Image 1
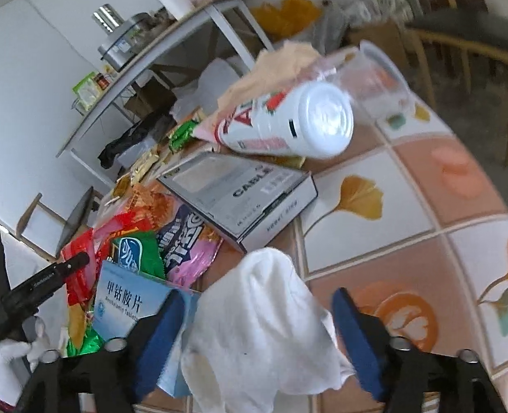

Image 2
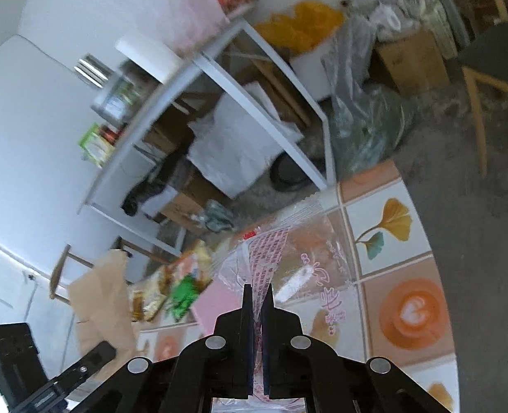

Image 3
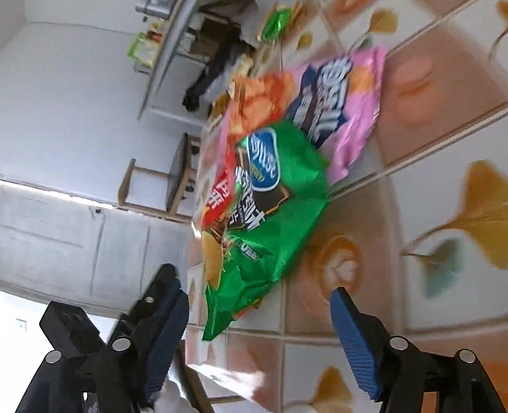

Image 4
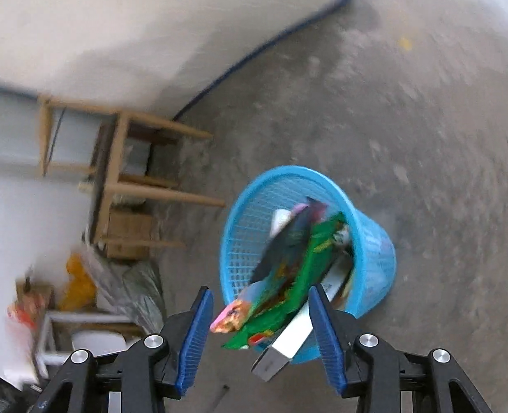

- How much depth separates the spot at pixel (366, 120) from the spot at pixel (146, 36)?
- By about 11.0 in.
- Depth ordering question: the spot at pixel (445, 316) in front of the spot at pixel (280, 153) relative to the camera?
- yes
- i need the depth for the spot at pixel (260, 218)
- That's 17.9 in.
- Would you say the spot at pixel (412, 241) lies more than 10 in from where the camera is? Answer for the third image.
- no
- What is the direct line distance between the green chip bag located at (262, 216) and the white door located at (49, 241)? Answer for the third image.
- About 82.2 in apart.
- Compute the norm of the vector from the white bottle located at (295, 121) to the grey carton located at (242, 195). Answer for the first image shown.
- Roughly 2.9 in.
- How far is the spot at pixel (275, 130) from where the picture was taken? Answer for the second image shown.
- It's 29.0 in away.
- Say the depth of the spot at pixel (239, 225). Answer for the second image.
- Estimated at 52.6 in.
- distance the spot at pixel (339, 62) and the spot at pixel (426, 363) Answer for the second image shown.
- approx 42.2 in
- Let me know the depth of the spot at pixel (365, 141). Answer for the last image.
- 18.1 in.
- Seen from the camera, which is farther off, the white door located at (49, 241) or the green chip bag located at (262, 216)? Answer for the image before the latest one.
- The white door, by depth.
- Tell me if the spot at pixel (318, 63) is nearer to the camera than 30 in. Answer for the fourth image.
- yes
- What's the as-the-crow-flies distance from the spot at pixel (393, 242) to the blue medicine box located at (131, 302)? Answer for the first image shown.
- I'd say 7.7 in.
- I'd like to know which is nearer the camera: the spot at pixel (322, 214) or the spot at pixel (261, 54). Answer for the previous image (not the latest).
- The spot at pixel (322, 214) sits closer.
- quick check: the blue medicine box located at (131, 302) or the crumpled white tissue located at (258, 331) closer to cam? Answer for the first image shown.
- That would be the crumpled white tissue.
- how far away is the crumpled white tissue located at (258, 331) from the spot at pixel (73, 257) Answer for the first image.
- Straight line: 11.5 in.
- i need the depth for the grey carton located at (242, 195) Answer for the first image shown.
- It's 8.1 in away.
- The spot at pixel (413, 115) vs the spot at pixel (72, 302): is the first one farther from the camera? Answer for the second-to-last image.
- no
